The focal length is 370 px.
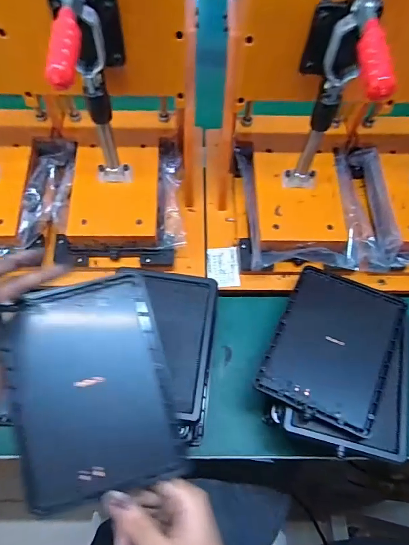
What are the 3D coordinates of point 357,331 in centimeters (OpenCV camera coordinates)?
(16.1, 6.4, 38.9)

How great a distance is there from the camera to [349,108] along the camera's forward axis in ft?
1.707

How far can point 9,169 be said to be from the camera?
1.541 ft

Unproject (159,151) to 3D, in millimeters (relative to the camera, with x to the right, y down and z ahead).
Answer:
(-58, -150, 497)

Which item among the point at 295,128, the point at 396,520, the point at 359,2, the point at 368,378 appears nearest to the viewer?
the point at 359,2

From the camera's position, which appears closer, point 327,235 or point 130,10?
point 130,10

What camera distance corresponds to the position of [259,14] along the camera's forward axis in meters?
0.356

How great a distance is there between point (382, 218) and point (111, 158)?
0.328 metres

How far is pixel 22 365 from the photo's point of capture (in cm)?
27.7

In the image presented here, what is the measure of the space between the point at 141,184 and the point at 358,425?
0.358m

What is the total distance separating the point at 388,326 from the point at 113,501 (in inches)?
12.52

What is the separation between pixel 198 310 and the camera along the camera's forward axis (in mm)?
402

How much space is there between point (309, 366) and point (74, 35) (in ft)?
1.114

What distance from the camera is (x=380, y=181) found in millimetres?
479

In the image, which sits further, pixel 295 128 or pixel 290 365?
pixel 295 128

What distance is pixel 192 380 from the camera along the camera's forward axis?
0.360m

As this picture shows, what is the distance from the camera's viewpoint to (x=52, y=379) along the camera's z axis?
0.276 m

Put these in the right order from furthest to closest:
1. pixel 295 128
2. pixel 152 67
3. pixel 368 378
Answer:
pixel 295 128, pixel 152 67, pixel 368 378

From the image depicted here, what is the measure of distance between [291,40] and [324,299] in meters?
0.246

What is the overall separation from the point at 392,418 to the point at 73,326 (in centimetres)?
30.5

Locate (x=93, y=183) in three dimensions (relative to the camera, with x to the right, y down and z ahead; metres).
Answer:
(-0.135, -0.104, 0.465)

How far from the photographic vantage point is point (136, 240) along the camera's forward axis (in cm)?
44.6

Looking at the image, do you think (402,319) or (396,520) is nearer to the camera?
(402,319)
